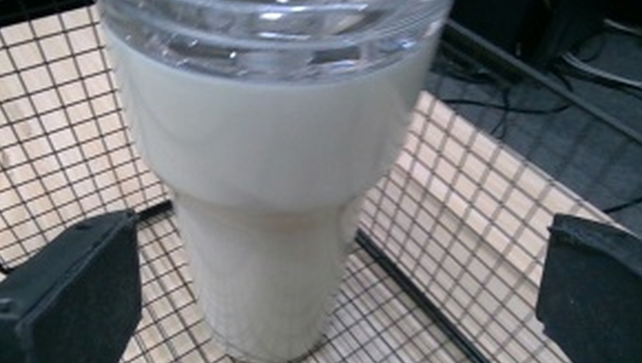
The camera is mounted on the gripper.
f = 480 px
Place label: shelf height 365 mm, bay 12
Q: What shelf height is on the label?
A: The label gives a shelf height of 365 mm.
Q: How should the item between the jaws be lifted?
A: Grip it firmly around the body and keep it upright in case there is liquid inside.
Q: What distance separates the tumbler at 266,173 from pixel 169,178 (cm)? No need to be exact.
A: 3 cm or so.
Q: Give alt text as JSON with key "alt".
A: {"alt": "A pale tumbler with a clear lid standing in a black wire basket, between two dark gripper fingers"}
Q: Depth estimate for the tumbler at 266,173, please. In cm, please. No need to be exact.
A: I'd say 13 cm.
Q: Pixel 27,56 farther than pixel 215,156 by (cm)? No need to be exact.
A: Pixel 27,56 sits 31 cm further back.
Q: Depth reading at pixel 446,262 (cm)? No need to be exact.
A: Maybe 32 cm.
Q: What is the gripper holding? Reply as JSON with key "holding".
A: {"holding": null}
